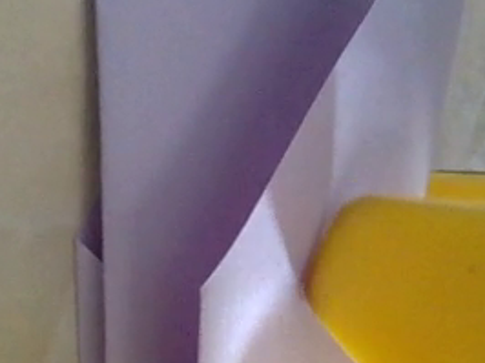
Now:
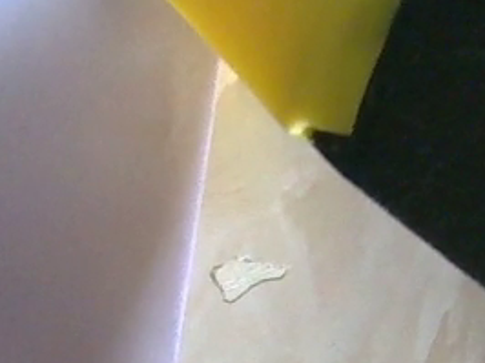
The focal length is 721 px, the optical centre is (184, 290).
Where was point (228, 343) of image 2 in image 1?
out of view
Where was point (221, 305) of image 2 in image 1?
out of view
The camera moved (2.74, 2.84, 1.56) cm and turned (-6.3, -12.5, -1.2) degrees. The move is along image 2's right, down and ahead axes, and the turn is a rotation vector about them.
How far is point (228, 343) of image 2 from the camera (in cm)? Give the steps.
In image 1: out of view, so can't triangulate
Depth: about 11.3 cm
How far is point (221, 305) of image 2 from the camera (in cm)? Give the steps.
In image 1: out of view, so can't triangulate
Depth: about 10.9 cm
